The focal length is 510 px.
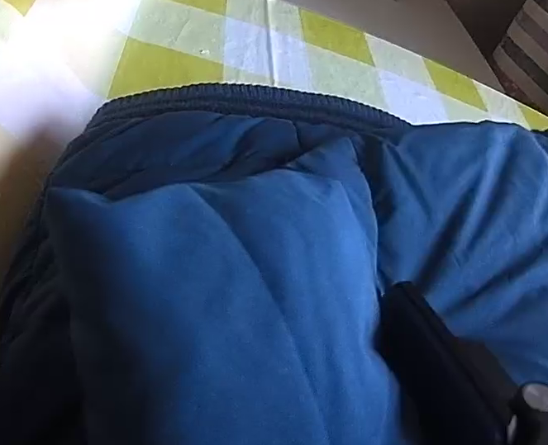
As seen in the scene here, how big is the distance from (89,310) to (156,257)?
0.60 inches

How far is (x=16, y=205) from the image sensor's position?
6.58 inches

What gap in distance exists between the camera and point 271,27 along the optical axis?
34.1cm

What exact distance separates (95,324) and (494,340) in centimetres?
9.8

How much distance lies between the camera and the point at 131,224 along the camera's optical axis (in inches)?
3.57

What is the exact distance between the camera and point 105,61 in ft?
0.803

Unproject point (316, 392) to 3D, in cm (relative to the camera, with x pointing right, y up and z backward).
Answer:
(0.9, -3.0, -8.8)

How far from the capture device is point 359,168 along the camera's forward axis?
13.8cm

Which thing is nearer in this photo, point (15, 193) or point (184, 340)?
point (184, 340)

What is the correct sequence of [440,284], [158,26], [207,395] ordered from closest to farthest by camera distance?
1. [207,395]
2. [440,284]
3. [158,26]

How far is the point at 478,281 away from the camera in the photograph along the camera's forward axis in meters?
0.128

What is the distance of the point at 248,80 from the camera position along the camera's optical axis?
0.291m

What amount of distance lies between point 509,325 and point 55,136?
7.13 inches

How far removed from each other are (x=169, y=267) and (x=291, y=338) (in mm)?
25

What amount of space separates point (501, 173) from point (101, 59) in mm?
198

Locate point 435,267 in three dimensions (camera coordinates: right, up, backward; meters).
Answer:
(0.041, -0.012, -0.125)

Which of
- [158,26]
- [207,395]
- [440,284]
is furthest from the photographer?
[158,26]

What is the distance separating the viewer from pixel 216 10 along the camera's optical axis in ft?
1.071

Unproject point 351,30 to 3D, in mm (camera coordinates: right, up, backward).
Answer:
(68, 152, -391)

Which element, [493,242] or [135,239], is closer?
[135,239]

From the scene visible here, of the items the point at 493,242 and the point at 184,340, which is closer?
the point at 184,340

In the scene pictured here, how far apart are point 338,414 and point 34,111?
6.59 inches

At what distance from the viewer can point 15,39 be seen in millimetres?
187
